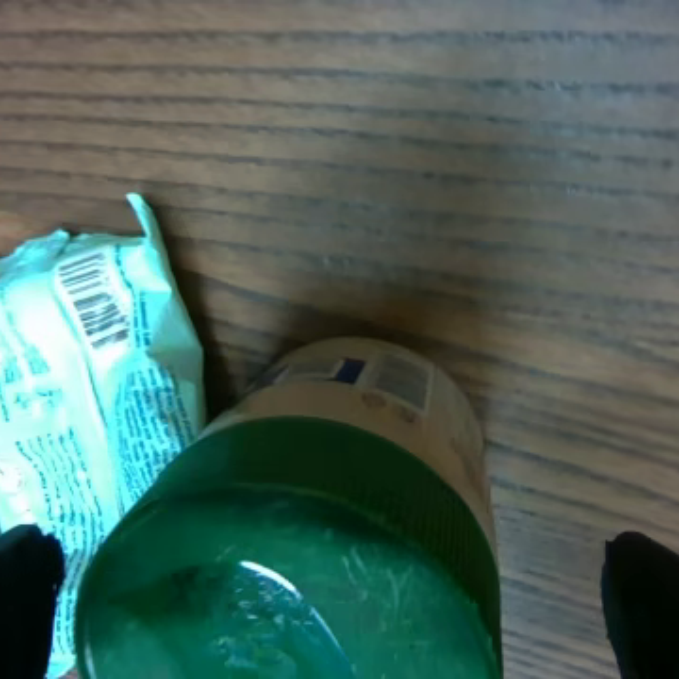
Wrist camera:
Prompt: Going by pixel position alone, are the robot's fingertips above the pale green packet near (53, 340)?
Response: No.

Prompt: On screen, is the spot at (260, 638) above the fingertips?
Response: No.

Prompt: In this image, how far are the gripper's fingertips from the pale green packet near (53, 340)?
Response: About 101 mm from the pale green packet near (53, 340).

